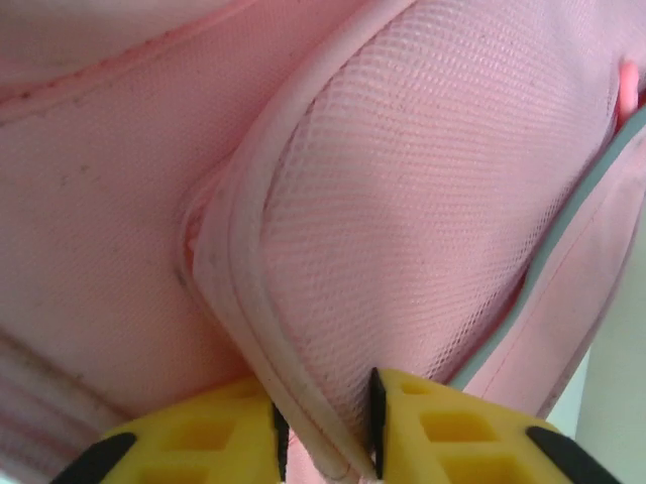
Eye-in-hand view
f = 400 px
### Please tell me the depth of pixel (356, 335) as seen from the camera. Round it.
8 cm.

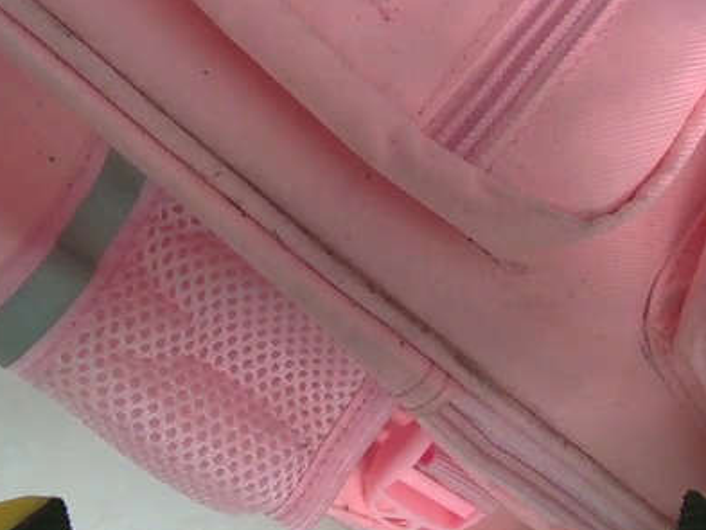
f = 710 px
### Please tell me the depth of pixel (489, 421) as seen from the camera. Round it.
14 cm.

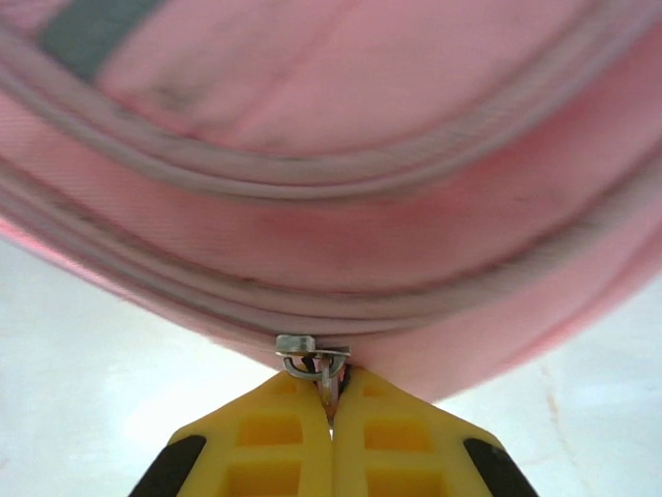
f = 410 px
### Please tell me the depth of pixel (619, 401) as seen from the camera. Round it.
20 cm.

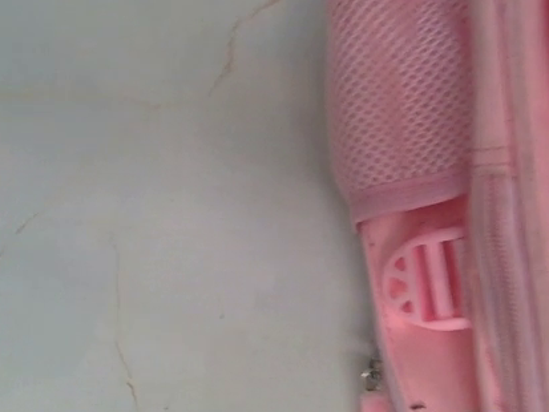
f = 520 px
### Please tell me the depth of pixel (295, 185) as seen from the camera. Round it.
22 cm.

